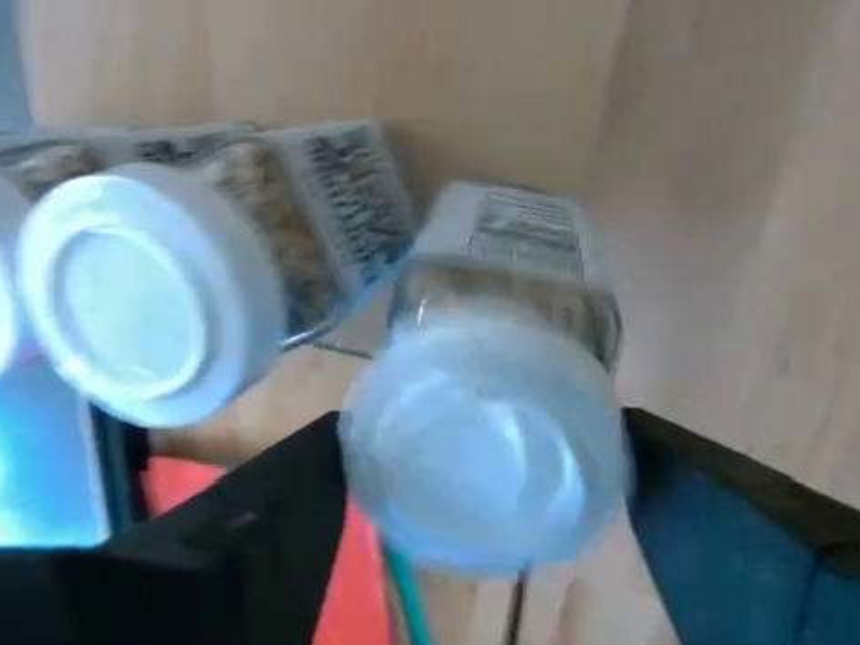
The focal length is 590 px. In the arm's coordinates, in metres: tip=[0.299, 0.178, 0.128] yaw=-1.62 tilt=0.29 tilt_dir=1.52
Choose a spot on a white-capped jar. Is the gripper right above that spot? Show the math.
White-capped jar: at (489, 461)
Going straight down, the gripper lands at: (488, 436)
Error right in the image ~ 0.005 m
Error up in the image ~ 0.010 m (as if seen from straight overhead; perspective puts the point's pixel below the landing spot)
Image right, in the arm's axes = (cos(yaw), sin(yaw)) = (cos(-1.62), sin(-1.62)) = (-0.049, -0.999)
Image up, in the arm's axes = (-sin(yaw), cos(yaw)) = (0.999, -0.049)
Move = error right * image right + error up * image up = 0.005 * (-0.049, -0.999) + 0.010 * (0.999, -0.049) = (0.010, -0.005) m
New position = tip + move = (0.299, 0.178) + (0.010, -0.005) = (0.309, 0.173) m
Length of the move = sqrt(0.010**2 + (-0.005)**2) = 0.011 m
Lined up (within 0.02 m)? 0.011 < 0.02, so yes
